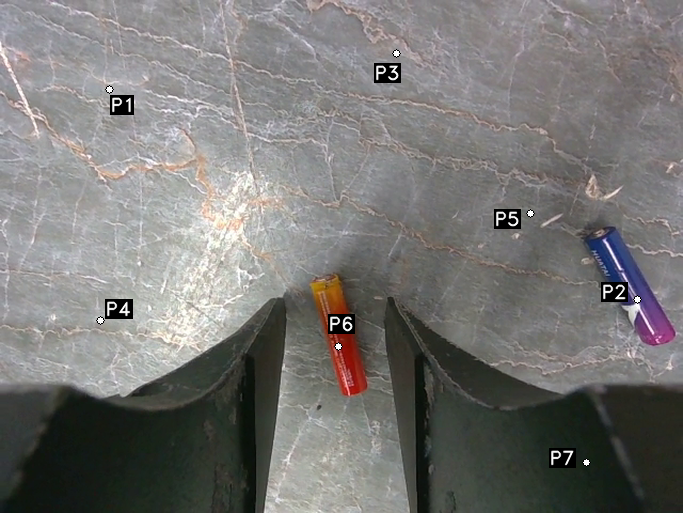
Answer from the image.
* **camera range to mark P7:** 36 mm
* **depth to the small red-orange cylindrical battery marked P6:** 146 mm
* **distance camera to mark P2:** 138 mm
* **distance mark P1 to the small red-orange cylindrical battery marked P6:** 124 mm
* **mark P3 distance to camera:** 143 mm
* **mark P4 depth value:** 160 mm
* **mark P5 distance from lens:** 146 mm
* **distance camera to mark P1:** 150 mm
